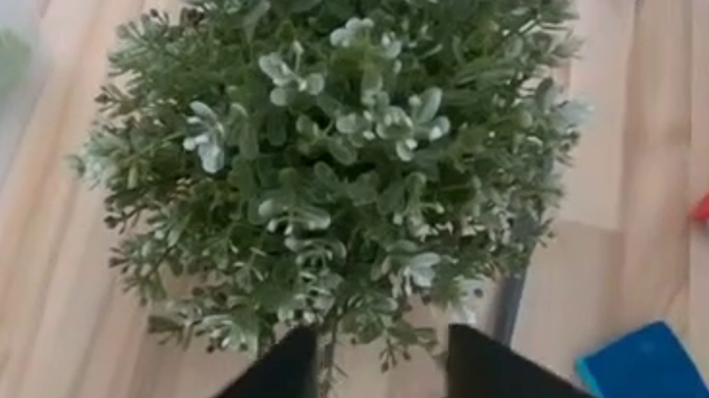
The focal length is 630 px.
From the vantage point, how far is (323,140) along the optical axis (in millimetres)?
176

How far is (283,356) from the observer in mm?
89

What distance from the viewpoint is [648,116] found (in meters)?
0.449

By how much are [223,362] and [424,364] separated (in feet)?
0.376

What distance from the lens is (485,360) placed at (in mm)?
89

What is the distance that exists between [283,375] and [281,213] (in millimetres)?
97

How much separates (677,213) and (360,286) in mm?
314

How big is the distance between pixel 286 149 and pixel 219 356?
19.3cm

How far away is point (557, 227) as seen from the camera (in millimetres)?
405

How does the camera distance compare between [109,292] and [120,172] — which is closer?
[120,172]

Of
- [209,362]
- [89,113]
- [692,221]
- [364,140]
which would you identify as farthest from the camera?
[692,221]

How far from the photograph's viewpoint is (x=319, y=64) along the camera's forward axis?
0.546 ft

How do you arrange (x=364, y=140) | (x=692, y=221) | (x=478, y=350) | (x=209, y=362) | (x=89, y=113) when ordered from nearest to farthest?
(x=478, y=350)
(x=364, y=140)
(x=209, y=362)
(x=89, y=113)
(x=692, y=221)

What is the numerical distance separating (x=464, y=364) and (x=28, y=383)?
0.302 metres

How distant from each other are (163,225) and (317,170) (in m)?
0.064

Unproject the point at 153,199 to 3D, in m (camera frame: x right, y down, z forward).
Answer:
(-0.068, 0.000, 0.210)

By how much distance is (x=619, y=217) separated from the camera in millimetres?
416

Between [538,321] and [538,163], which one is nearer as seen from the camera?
[538,163]

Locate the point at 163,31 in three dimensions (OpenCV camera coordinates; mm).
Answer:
(-65, -56, 213)

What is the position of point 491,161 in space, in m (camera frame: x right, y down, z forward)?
(0.042, -0.011, 0.198)

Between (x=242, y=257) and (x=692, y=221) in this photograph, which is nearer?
(x=242, y=257)

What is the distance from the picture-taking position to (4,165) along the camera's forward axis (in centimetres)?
35.7

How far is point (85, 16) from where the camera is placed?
40.1 centimetres
